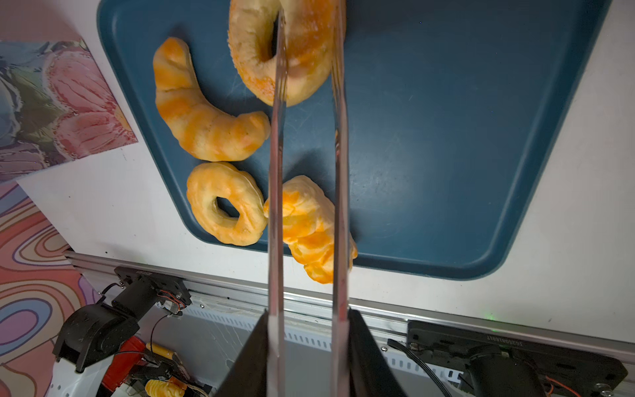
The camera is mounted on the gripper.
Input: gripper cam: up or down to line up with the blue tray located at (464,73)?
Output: up
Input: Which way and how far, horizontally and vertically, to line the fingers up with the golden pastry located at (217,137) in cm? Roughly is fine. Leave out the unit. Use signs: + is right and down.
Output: -8, -4
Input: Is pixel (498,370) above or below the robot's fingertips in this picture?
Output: below
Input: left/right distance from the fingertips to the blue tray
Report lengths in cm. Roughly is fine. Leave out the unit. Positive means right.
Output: 11
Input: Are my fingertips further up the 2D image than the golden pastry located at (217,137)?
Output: no
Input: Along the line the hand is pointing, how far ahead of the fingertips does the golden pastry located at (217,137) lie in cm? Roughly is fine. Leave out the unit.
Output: 14
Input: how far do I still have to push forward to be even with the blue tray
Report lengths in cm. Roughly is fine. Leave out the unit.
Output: 12
